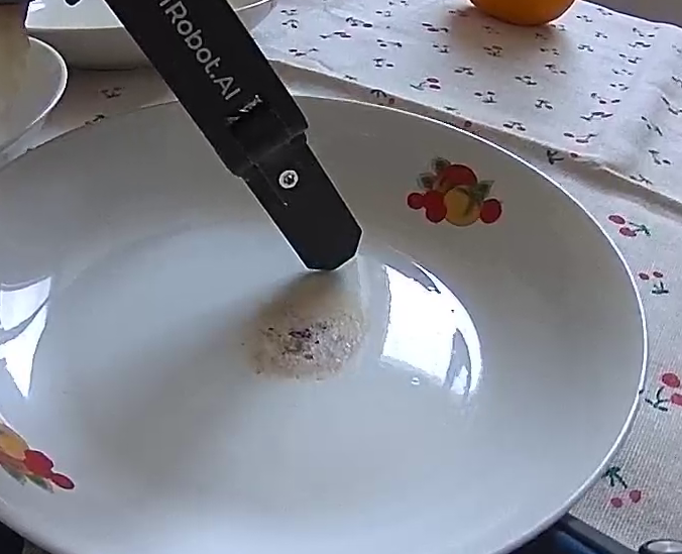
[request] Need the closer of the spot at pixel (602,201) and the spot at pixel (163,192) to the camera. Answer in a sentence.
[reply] The closer one is the spot at pixel (163,192).
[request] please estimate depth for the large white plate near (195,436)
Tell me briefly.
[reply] 0.148 m or so.
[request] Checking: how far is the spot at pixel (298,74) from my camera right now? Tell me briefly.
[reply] About 0.356 m from the camera.
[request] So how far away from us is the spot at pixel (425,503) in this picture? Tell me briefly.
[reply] Approximately 0.135 m.
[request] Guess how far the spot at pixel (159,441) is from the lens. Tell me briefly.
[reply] About 0.147 m from the camera.
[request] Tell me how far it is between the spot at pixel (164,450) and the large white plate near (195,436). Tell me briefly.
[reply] 0.007 m
